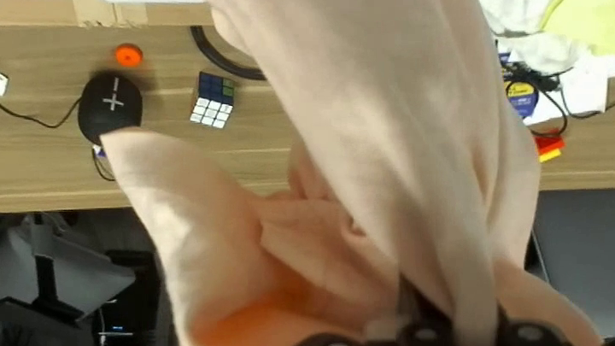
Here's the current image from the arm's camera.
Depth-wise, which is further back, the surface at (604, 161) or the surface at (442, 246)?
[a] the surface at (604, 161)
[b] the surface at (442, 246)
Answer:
a
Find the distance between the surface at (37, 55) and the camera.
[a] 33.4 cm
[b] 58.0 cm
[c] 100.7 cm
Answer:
c
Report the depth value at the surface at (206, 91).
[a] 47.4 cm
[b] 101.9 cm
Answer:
b
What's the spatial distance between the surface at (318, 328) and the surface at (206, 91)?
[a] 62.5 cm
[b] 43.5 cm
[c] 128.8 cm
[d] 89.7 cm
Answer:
d
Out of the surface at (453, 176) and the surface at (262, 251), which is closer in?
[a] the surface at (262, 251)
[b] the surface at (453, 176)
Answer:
b
